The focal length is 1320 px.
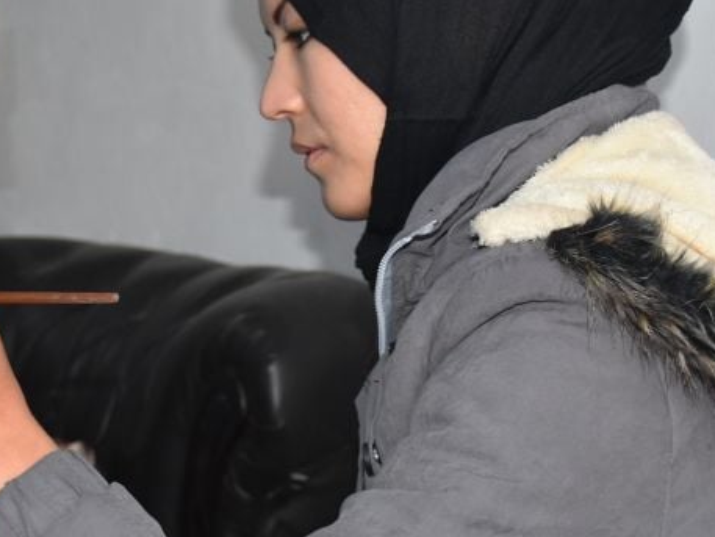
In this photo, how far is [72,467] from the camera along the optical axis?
2.62ft

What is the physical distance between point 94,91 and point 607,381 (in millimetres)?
1638

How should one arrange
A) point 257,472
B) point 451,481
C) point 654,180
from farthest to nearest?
point 257,472
point 654,180
point 451,481

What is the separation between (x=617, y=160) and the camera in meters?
0.88

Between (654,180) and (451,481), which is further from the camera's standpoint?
(654,180)

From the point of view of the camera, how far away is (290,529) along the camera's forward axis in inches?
58.4

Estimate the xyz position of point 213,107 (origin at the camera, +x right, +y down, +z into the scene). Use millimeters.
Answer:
(-223, -250, 2048)

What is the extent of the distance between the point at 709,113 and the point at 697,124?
0.02 meters

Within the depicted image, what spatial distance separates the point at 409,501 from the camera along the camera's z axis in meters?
0.73

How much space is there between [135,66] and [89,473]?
1.45 m

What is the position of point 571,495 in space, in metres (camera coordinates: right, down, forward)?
(0.12, 0.12, 0.74)

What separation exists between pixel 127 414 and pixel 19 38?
3.31 ft

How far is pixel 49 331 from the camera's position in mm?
1894

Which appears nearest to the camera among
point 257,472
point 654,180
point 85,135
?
point 654,180

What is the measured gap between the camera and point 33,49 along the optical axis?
2.37 m

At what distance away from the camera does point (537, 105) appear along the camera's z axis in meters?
0.96

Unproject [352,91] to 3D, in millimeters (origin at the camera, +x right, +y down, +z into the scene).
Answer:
(-4, -127, 965)

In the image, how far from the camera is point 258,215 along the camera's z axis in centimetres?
201

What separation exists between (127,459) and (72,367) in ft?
0.77

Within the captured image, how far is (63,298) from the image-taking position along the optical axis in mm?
897

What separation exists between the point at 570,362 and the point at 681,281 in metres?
0.10

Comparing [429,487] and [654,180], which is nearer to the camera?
[429,487]

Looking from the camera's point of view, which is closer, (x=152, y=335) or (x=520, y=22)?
(x=520, y=22)
